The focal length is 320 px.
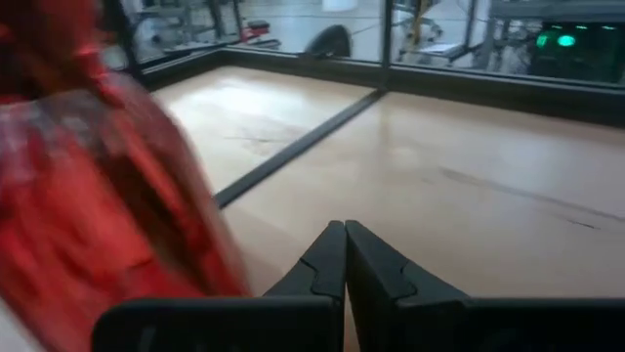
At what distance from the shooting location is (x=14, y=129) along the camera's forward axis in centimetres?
6.6

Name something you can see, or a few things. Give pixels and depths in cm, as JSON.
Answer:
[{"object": "vase", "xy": [88, 196], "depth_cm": 7.0}]

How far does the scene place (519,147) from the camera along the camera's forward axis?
187 millimetres

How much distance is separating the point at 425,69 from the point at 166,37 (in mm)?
4653

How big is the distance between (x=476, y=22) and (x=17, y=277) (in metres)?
3.396

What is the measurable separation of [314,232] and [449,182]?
0.078m

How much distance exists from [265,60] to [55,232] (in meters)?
0.341

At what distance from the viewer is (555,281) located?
11.3cm

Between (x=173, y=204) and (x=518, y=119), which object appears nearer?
(x=173, y=204)

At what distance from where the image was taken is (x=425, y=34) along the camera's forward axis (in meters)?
3.243

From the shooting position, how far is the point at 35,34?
67 mm

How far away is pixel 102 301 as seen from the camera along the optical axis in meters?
0.076

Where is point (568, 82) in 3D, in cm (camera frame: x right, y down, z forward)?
(17.3, -6.4, 21.2)

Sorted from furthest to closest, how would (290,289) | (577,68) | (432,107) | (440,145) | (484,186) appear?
(577,68) → (432,107) → (440,145) → (484,186) → (290,289)

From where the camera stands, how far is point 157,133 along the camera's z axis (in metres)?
0.083

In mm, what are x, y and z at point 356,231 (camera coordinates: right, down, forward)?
(13, 16, 95)

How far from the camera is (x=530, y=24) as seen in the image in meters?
2.273

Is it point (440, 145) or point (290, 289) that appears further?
point (440, 145)
